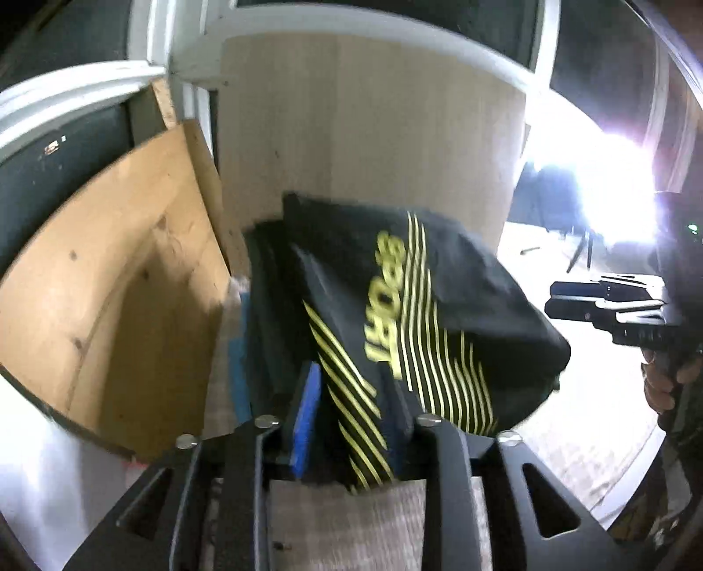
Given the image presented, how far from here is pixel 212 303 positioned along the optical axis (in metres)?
0.35

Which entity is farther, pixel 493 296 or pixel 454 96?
pixel 454 96

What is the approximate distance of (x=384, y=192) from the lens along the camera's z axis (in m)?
0.41

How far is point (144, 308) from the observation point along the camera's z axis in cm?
20.1

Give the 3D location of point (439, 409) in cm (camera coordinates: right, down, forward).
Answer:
(5.2, 6.7, 14.3)

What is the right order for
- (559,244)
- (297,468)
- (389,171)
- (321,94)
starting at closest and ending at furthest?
(297,468)
(321,94)
(389,171)
(559,244)

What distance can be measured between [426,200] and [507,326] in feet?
1.01

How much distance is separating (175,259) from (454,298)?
29.2cm

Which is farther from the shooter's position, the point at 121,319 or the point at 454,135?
the point at 454,135

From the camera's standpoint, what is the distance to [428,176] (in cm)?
40.2

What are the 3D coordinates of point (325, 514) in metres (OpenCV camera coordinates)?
(-0.027, 0.226, 0.211)

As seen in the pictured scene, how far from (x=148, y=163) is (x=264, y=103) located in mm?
176

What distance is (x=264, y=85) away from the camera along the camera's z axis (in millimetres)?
266

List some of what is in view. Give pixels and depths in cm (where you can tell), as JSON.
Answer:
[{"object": "pale wooden board", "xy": [369, 131], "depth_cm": 33.9}, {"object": "brown plywood sheet", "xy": [110, 272]}, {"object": "bright lamp", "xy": [615, 175]}, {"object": "folded black T-shirt", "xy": [439, 299], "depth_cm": 19.1}]

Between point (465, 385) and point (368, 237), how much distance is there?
0.13 m

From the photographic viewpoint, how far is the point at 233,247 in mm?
408

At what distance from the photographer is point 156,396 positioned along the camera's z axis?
0.20 meters

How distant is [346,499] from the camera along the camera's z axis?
0.738 feet
